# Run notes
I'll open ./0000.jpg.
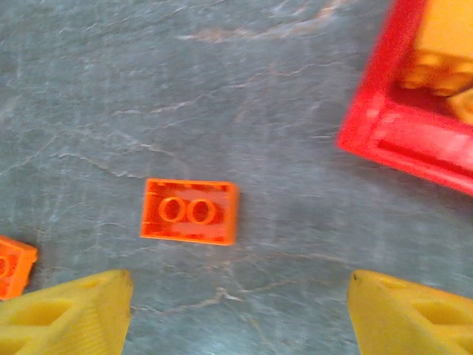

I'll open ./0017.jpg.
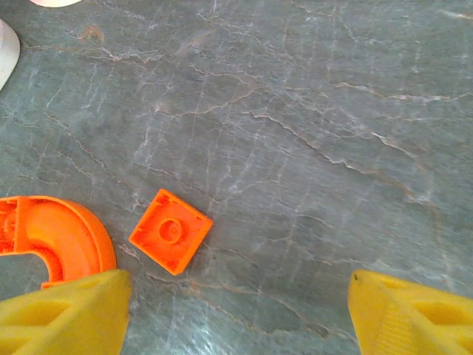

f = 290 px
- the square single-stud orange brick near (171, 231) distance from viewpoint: 0.152 m
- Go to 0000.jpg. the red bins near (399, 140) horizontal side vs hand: Right
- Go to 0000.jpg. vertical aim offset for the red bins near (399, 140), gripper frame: 0.032 m up
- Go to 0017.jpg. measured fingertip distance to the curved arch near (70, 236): 0.114 m
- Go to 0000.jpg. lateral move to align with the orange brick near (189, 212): 0.027 m to the left
